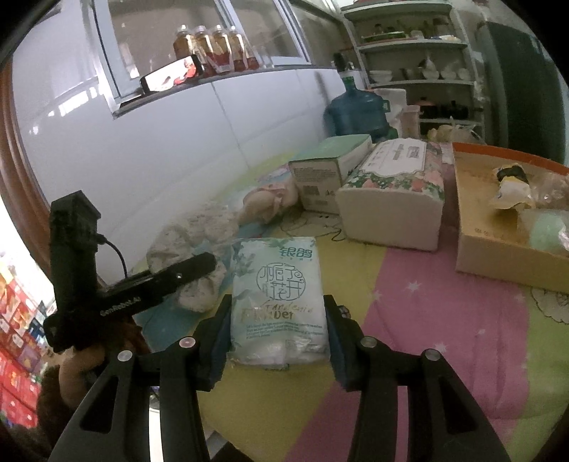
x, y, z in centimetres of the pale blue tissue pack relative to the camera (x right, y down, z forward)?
(0.0, 2.8, 9.9)

